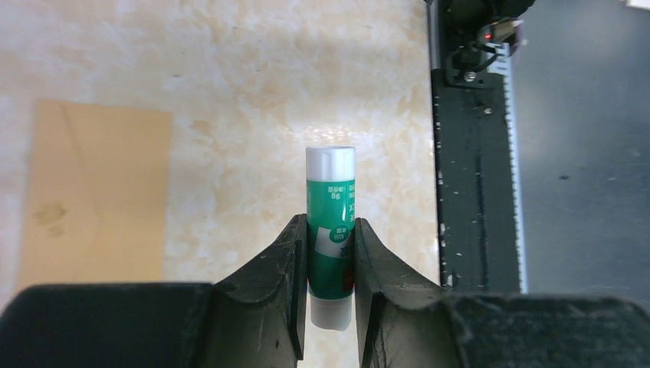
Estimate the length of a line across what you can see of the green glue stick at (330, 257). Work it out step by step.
Physical size ≈ 7.3 cm
Opposite edges: (330, 146), (330, 329)
Apparent size = 329 − 146 = 183 px
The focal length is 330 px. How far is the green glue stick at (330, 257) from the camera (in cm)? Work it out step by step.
Distance from the camera = focal length × physical size / apparent size = 330 × 7.3 / 183 = 13.2 cm
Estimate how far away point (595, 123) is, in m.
0.515
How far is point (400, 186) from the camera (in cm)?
40.2
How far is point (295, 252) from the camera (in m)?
0.101
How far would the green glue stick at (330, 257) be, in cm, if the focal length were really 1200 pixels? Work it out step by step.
Distance from the camera = focal length × physical size / apparent size = 1200 × 7.3 / 183 = 47.9 cm
